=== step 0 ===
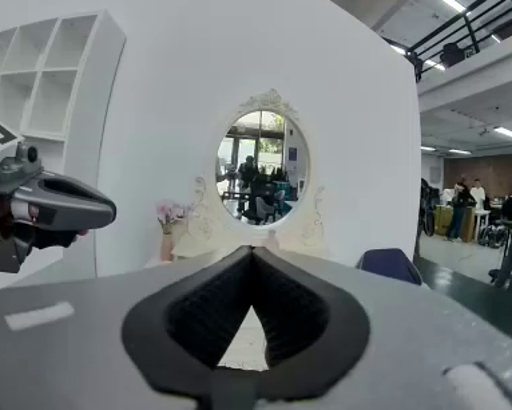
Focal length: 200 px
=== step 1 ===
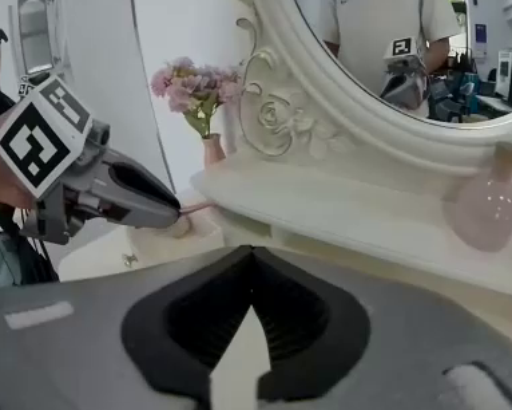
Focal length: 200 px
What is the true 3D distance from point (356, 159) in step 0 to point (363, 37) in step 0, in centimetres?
81.4
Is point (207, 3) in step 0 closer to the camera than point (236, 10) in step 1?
no
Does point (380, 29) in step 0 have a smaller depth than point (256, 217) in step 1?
no
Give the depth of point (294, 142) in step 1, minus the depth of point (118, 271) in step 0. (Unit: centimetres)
-66.9
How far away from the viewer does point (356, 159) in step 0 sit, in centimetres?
100.1
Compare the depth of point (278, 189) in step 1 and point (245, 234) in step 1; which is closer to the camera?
point (278, 189) in step 1
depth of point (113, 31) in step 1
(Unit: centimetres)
43.4
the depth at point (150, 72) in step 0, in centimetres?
80.9
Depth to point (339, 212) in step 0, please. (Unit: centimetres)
103.1
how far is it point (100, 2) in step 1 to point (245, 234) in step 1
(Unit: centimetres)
85.4
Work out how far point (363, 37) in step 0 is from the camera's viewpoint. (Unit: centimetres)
89.5
